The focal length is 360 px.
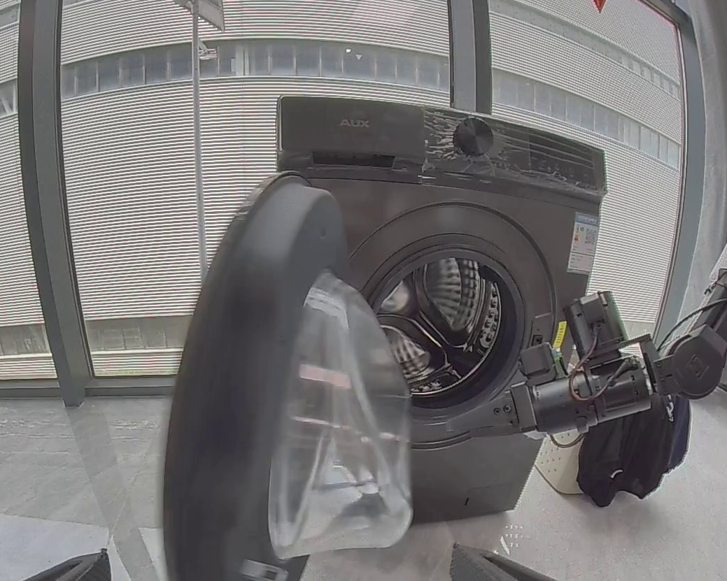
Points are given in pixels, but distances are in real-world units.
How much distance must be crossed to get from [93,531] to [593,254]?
1.213 meters

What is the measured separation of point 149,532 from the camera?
1.944 feet

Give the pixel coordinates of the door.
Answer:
(230,399)

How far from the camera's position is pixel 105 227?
1.112m

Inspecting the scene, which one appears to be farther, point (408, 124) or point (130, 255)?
point (130, 255)

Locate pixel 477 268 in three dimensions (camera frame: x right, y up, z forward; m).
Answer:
(0.203, 0.042, 0.667)

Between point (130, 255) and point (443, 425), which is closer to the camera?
point (443, 425)

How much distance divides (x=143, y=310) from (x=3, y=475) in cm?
76.5

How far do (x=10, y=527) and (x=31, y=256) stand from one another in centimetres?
98.3

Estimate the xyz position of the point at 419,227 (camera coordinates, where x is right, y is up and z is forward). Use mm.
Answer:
(88, 99, 592)

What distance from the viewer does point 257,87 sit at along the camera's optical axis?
1.156 meters

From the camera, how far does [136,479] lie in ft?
2.450

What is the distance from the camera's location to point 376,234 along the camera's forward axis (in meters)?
0.578

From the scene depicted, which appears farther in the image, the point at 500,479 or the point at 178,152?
the point at 178,152

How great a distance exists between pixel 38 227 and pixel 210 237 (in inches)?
23.62

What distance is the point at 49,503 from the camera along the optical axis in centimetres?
58.3

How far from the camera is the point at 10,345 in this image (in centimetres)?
103.4

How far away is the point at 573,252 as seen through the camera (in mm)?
665
